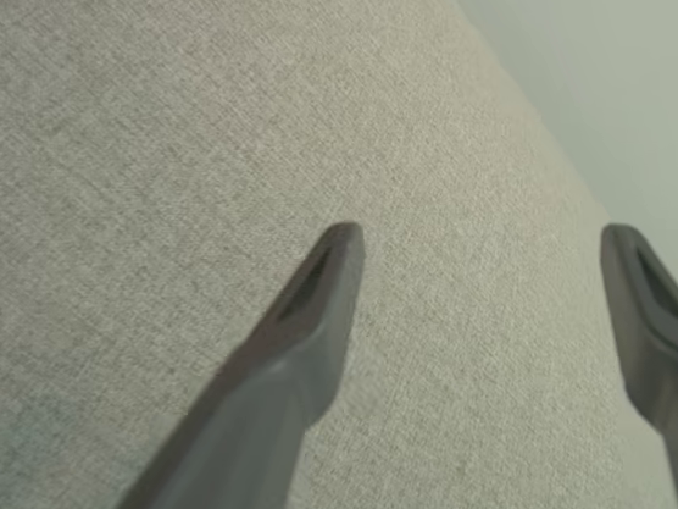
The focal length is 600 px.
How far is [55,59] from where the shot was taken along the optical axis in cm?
16.0

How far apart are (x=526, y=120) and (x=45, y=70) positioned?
0.31m

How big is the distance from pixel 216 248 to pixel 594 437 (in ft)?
0.69

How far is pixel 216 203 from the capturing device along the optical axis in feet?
0.59

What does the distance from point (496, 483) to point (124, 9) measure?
0.20 meters

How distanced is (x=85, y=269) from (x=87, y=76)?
51 millimetres

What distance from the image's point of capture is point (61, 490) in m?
0.14

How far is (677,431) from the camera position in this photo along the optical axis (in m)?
0.07

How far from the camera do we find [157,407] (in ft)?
0.52

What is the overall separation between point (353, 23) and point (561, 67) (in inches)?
20.10

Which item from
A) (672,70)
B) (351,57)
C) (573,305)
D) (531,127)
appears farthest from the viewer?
(672,70)

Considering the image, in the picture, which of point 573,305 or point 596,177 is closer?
point 573,305

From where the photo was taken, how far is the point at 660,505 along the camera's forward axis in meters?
0.31

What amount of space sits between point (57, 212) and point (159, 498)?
0.11 metres

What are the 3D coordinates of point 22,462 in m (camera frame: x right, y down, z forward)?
(-0.065, 0.043, 0.140)

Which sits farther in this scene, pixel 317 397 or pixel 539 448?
pixel 539 448

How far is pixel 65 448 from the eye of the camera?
145mm

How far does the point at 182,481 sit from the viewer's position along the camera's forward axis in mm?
65

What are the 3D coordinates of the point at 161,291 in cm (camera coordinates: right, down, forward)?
(-4.4, 0.9, 16.3)

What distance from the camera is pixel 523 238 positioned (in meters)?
0.30

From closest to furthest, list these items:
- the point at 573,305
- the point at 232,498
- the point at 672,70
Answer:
the point at 232,498 → the point at 573,305 → the point at 672,70

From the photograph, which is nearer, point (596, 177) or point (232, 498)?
point (232, 498)

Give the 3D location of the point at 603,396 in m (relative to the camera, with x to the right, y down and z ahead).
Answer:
(0.139, 0.076, 0.302)
